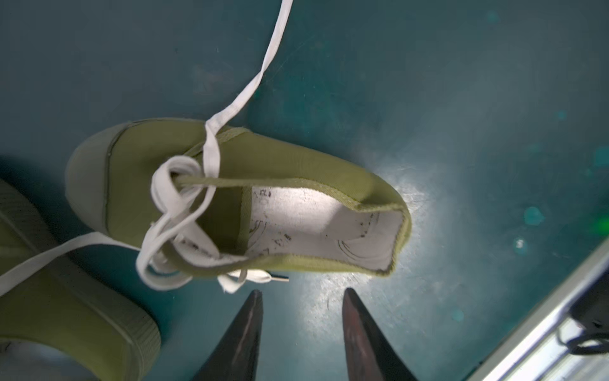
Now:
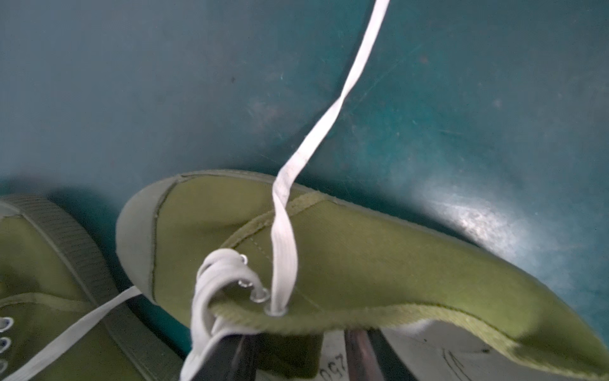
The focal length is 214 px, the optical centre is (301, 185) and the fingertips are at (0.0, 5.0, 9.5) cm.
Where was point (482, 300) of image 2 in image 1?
[340, 180]
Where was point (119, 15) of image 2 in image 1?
out of view
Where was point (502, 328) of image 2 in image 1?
[351, 195]
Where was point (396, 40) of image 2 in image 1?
[298, 30]
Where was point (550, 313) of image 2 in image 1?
[376, 186]
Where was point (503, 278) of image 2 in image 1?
[354, 171]
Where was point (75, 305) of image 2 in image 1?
[16, 252]
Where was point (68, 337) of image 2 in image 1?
[12, 276]
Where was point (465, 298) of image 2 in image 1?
[330, 178]
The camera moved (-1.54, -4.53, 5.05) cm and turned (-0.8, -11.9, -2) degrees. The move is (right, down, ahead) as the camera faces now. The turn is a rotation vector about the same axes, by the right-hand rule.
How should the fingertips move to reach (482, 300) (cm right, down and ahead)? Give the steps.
Match in image 1: (340, 180)
Lens distortion: small
With the camera's turn undone = (340, 180) rotated by (0.8, 11.9, 2) degrees = (389, 179)
Parallax in y = 179 - 300 = -121 px
Pixels from centre = 179 - 185 = -6 px
Depth = (focal length * move down - pixels from centre * move ahead) / parallax = (214 * (-4.53) - (-6) * 5.05) / (-121) = (-969.42 - (-30.3)) / (-121) = -939.12 / (-121) = 7.8 cm
Right of the camera ~ 6.6 cm
Down from the camera ~ 3.9 cm
Offset = (right, down, depth) - fingertips = (6.6, 3.9, 7.8) - (0.0, 5.0, 9.5) = (6.6, -1.1, -1.7) cm
Would the fingertips close on that exact spot? no
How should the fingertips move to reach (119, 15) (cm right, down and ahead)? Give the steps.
Match in image 1: out of view, so can't triangulate
Depth ~ 15.8 cm
Right of the camera ~ -13.6 cm
Down from the camera ~ -11.8 cm
Offset = (right, down, depth) - fingertips = (-13.6, -11.8, 15.8) - (0.0, 5.0, 9.5) = (-13.6, -16.8, 6.3) cm
Would the fingertips close on that exact spot? no
